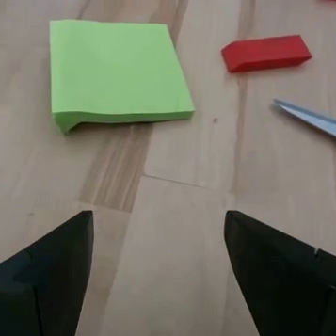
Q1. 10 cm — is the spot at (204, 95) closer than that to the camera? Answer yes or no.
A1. No.

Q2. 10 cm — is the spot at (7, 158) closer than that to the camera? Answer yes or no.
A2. No.

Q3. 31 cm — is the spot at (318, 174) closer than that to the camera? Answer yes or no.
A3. Yes.

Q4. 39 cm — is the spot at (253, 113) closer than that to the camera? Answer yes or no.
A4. Yes.

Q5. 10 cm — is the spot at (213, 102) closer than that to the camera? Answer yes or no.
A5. No.

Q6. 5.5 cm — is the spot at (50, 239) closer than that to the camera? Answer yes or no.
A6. No.

